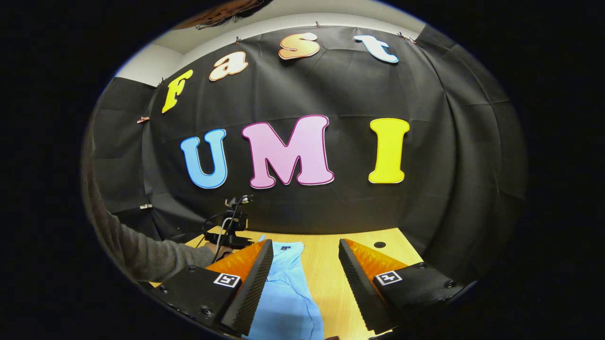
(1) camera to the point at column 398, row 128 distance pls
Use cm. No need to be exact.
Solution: 49 centimetres or so.
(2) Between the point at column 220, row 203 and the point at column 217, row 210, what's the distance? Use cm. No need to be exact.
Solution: They're about 7 centimetres apart.
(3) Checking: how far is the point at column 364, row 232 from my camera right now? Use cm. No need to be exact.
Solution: Close to 68 centimetres.
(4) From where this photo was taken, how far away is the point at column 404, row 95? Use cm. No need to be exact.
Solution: Roughly 46 centimetres.
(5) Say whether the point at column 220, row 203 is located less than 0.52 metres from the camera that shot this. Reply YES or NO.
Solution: NO
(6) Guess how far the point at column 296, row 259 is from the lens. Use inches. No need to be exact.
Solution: Depth: 21 inches.
